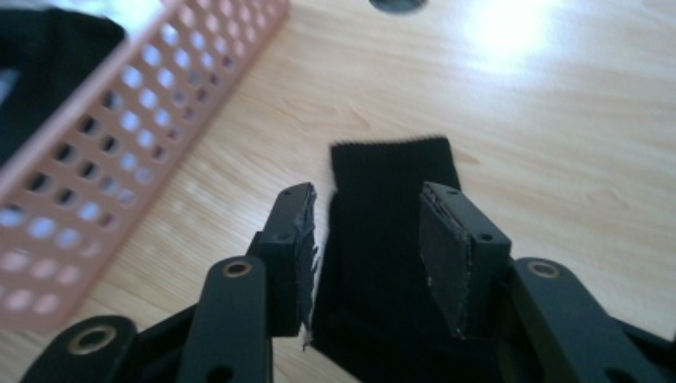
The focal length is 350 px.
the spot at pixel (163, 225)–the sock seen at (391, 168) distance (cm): 14
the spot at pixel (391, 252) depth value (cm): 19
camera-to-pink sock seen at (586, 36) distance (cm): not in view
